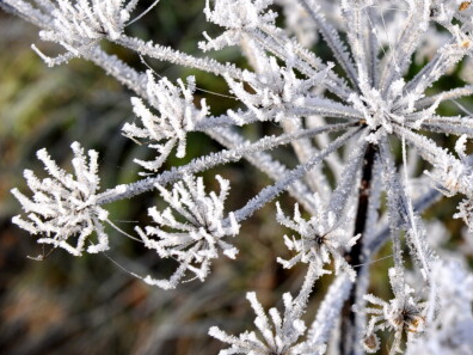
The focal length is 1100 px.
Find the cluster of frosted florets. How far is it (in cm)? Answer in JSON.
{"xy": [66, 204], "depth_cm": 16.6}
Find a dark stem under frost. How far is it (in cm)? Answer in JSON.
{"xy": [357, 258], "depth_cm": 18.3}
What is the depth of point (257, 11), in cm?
16.9
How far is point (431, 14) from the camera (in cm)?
17.1
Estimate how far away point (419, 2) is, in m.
0.172
